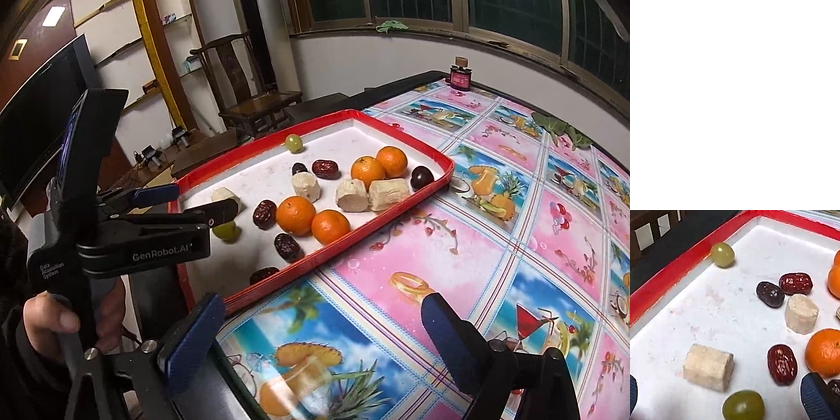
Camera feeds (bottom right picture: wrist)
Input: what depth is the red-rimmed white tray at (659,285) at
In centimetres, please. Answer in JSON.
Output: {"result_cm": 20.3}
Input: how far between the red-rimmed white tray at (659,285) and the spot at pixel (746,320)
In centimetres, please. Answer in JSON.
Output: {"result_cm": 8.1}
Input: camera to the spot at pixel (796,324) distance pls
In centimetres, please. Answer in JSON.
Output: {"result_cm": 19.3}
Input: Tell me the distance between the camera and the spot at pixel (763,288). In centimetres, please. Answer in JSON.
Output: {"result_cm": 21.2}
